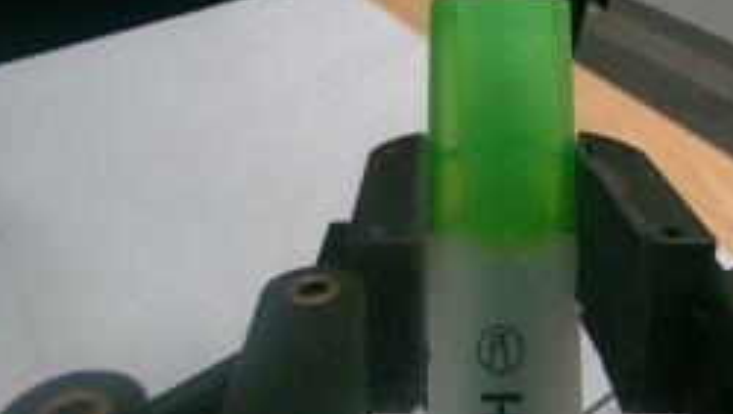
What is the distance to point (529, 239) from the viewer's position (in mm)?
85

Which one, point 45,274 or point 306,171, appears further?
point 306,171

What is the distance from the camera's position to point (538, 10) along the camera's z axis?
88 millimetres

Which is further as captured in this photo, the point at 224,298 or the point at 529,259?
the point at 224,298

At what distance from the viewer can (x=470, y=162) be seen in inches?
3.41

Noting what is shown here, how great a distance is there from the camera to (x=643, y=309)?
2.67 inches

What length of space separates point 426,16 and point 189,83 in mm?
212

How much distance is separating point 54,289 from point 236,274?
0.084m

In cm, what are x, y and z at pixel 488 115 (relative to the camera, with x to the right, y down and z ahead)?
(1.7, -1.3, 8.6)

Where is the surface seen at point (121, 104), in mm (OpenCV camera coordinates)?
(-158, -68, 432)

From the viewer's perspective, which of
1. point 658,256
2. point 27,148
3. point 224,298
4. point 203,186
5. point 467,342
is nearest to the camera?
point 658,256

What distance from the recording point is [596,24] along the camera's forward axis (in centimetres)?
181.3

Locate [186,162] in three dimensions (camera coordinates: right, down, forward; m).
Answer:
(-0.105, -0.027, 0.390)

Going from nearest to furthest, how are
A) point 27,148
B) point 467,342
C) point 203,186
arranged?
point 467,342 → point 203,186 → point 27,148

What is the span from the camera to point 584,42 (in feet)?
5.741

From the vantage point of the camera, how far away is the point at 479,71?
0.286 feet

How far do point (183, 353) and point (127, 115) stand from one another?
19.0cm

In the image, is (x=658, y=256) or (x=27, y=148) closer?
(x=658, y=256)

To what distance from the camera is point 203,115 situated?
42.2 cm

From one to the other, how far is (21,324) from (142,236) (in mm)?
65

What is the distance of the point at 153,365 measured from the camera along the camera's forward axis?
11.58 inches

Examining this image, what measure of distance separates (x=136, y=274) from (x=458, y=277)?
275mm

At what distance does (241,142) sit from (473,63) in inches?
12.92
